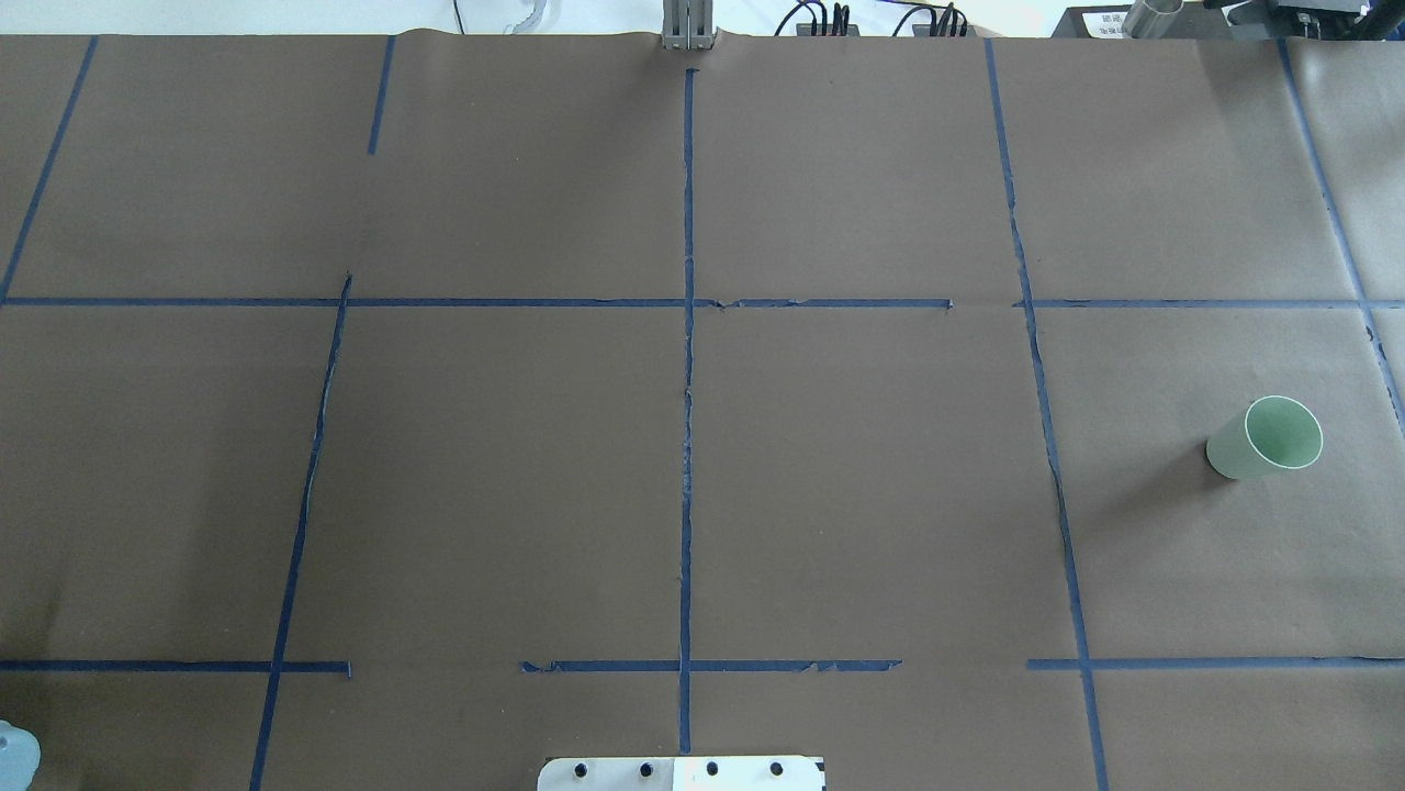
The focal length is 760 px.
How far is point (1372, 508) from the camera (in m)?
0.819
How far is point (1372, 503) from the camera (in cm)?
81.9
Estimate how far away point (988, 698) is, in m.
0.747
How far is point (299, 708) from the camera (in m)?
0.737
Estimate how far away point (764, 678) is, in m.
0.751
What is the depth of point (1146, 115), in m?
0.991
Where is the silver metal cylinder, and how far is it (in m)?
(1147, 19), 1.076 m
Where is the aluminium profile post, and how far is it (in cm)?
(687, 24), 99.4 cm
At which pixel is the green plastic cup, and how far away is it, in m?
(1280, 432), 0.800 m
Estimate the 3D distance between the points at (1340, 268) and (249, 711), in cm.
130.7
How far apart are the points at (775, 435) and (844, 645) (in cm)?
22.9
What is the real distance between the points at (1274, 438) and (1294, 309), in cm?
19.8
